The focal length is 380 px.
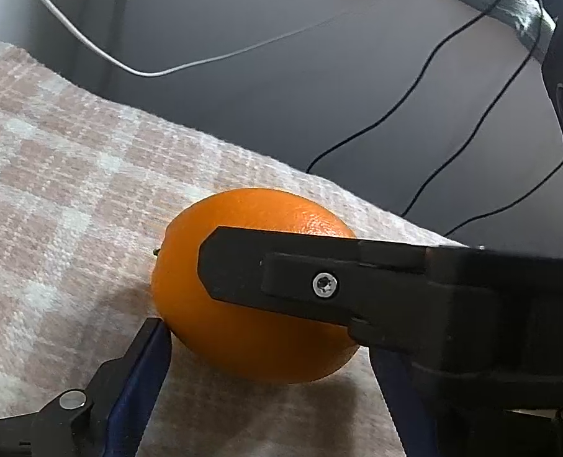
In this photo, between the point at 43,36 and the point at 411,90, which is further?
the point at 411,90

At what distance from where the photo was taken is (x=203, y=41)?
1.042 ft

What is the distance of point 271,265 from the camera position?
0.08 m

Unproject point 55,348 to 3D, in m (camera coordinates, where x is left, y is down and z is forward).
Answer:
(0.080, 0.043, 0.114)

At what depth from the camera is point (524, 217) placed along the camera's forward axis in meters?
0.45

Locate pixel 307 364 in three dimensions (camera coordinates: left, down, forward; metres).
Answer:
(-0.008, 0.041, 0.109)

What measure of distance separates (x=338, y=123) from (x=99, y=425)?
0.35 meters

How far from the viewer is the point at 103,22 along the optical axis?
0.30 m

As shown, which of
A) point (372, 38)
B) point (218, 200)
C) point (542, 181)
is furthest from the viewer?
point (542, 181)

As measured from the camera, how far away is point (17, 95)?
0.16m

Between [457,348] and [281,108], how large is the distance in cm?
35.0

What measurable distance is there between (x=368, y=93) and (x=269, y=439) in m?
0.31

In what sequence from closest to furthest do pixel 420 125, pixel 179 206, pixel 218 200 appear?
pixel 218 200
pixel 179 206
pixel 420 125

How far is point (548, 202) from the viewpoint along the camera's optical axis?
1.382ft

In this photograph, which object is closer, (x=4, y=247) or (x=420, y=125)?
(x=4, y=247)

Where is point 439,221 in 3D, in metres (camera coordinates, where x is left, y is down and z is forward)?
(-0.203, -0.008, 0.461)

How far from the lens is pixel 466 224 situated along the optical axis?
0.46 metres

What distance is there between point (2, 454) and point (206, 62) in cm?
34.8

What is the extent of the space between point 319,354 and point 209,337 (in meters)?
0.03

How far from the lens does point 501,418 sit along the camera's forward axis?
65 mm

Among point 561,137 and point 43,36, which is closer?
point 43,36

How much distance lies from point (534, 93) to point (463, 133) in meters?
0.09

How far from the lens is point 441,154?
1.268 feet
